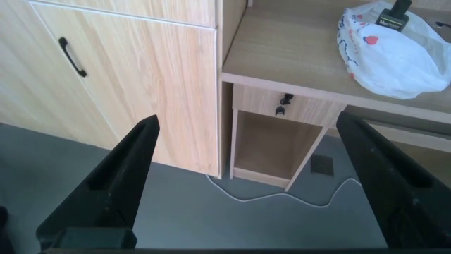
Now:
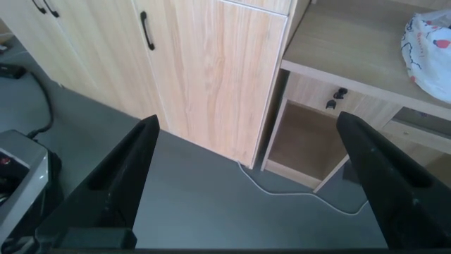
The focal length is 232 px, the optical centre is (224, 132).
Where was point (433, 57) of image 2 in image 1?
[366, 53]
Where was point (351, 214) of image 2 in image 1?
[323, 207]
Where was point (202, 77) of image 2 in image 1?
[145, 98]
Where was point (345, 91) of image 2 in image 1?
[291, 96]
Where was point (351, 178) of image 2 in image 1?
[319, 170]
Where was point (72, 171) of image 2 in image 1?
[23, 216]
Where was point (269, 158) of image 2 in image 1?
[235, 166]
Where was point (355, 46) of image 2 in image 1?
[295, 47]
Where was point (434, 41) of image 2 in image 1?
[364, 38]
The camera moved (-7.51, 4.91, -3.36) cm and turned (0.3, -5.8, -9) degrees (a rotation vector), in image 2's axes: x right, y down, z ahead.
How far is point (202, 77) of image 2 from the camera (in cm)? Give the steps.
In image 1: (145, 98)
Lens distortion: small
Without the rotation = (145, 98) rotated by (-0.3, 5.8, 9) degrees = (176, 90)
Disparity in x = 176 − 202 = -26 px
Pixels from centre = 176 − 224 = -48 px
Depth = (focal length × move right − pixels from centre × move ahead) / disparity = (232 × (-7.51) − (-48) × (-3.36)) / (-26) = (-1742.32 − 161.28) / (-26) = -1903.6 / (-26) = 73.2 cm
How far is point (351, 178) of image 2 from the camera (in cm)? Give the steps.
In image 1: (319, 170)
Lens distortion: small
Without the rotation = (319, 170) rotated by (-0.3, 5.8, 9) degrees = (340, 190)
Disparity in y = 190 − 178 = 12 px
Pixels from centre = 190 − 132 = 58 px
Depth = (focal length × move down − pixels from centre × move ahead) / disparity = (232 × 4.91 − 58 × (-3.36)) / 12 = (1139.12 − (-194.88)) / 12 = 1334 / 12 = 111.2 cm
